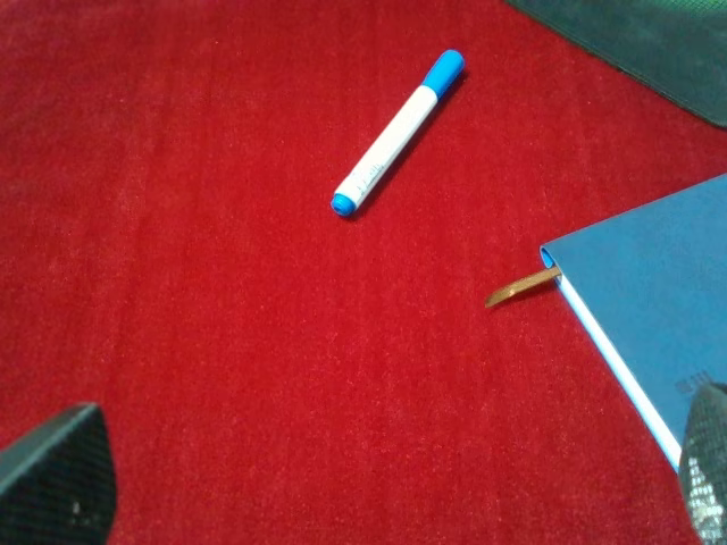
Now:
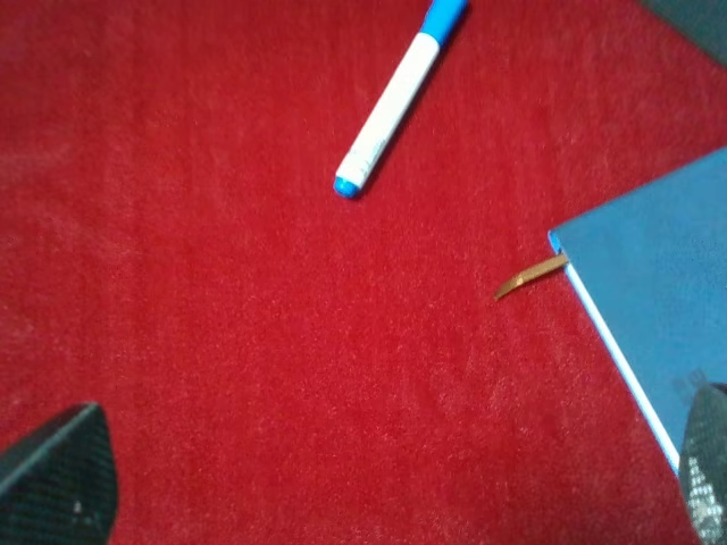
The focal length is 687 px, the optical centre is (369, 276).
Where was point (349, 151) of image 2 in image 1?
[348, 176]
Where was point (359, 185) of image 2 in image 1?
[356, 207]
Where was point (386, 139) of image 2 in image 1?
[384, 169]
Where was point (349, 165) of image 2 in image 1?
[347, 187]
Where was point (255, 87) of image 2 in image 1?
[272, 141]
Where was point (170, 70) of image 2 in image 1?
[202, 128]
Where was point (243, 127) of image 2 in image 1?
[257, 167]
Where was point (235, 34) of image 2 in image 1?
[261, 106]
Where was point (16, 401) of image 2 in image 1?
out of view
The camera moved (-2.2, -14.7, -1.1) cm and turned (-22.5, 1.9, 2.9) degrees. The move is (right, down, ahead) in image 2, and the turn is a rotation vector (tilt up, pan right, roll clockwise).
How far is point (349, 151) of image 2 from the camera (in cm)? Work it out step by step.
In image 1: (348, 176)
Lens distortion: small
Corrected for the turn = (348, 176) rotated by (22.5, -1.9, -2.9) degrees = (307, -132)
Disparity in y = -132 - 151 = -283 px
Pixels from centre = -132 - 276 = -408 px
Depth = (focal length * move down - pixels from centre * move ahead) / disparity = (687 * (-14.7) - (-408) * (-1.1)) / (-283) = (-10098.9 - 448.8) / (-283) = -10547.7 / (-283) = 37.3 cm
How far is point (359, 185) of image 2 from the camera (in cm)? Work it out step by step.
In image 1: (356, 207)
Lens distortion: small
Corrected for the turn = (356, 207) rotated by (22.5, -1.9, -2.9) degrees = (318, -92)
Disparity in y = -92 - 185 = -277 px
Pixels from centre = -92 - 276 = -368 px
Depth = (focal length * move down - pixels from centre * move ahead) / disparity = (687 * (-14.7) - (-368) * (-1.1)) / (-277) = (-10098.9 - 404.8) / (-277) = -10503.7 / (-277) = 37.9 cm
